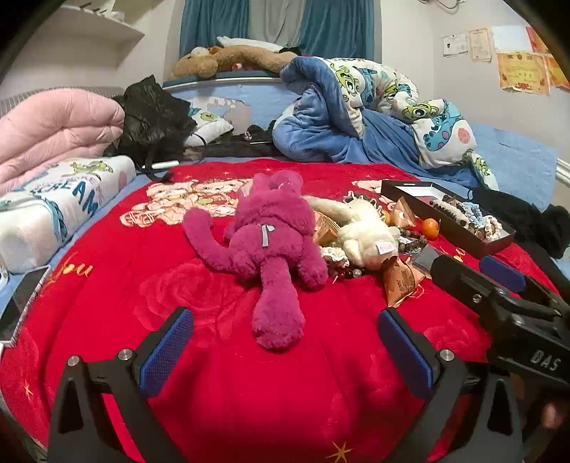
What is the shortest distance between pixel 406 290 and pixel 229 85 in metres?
1.488

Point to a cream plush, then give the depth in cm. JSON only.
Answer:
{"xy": [363, 228], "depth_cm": 23.0}

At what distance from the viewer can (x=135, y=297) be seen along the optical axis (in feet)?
0.576

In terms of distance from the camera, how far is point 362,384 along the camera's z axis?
0.122 meters

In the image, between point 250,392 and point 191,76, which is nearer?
point 250,392

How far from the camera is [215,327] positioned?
16.4 cm

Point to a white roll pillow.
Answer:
(57, 210)

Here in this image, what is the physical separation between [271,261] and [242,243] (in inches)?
1.41

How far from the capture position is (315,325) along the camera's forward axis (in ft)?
0.561

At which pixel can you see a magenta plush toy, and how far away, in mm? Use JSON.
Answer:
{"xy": [267, 242], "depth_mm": 205}

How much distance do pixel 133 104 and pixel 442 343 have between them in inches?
53.45

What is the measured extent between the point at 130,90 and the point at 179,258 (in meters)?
1.481

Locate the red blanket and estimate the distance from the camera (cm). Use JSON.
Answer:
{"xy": [221, 391], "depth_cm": 11.5}

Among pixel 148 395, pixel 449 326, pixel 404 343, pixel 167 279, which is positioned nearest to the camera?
pixel 148 395

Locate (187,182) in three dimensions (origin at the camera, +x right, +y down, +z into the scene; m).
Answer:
(-0.265, -0.166, 0.531)

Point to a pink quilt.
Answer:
(53, 124)

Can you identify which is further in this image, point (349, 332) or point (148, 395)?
point (349, 332)

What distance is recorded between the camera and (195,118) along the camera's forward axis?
101.9cm

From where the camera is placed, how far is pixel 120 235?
272 millimetres

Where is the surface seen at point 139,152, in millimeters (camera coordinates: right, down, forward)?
(-650, -409, 749)

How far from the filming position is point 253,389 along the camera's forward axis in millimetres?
120

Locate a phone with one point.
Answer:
(21, 303)

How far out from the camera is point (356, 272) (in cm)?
23.0
